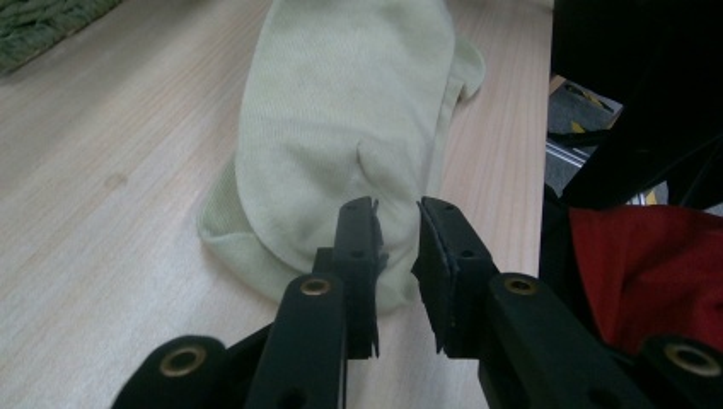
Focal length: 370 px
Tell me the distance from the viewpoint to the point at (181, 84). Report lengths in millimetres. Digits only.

142

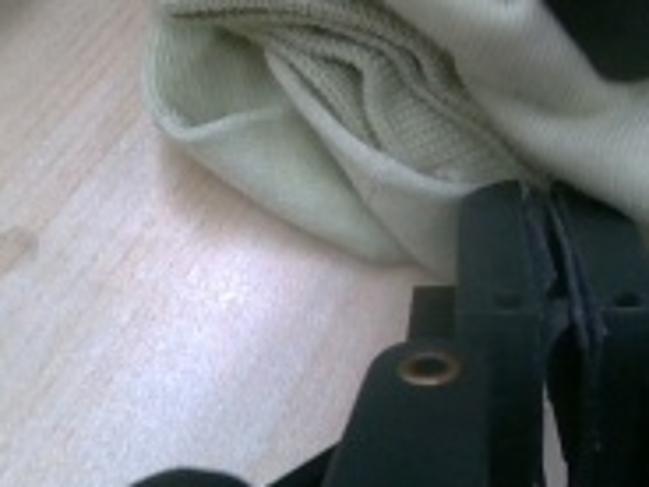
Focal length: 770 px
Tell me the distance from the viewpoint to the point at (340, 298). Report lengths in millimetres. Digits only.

111

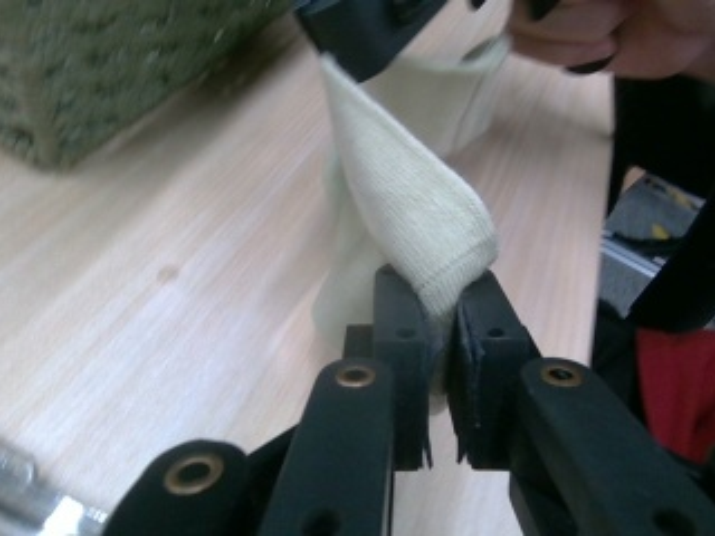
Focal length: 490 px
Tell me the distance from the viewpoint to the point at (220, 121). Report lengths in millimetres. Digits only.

204

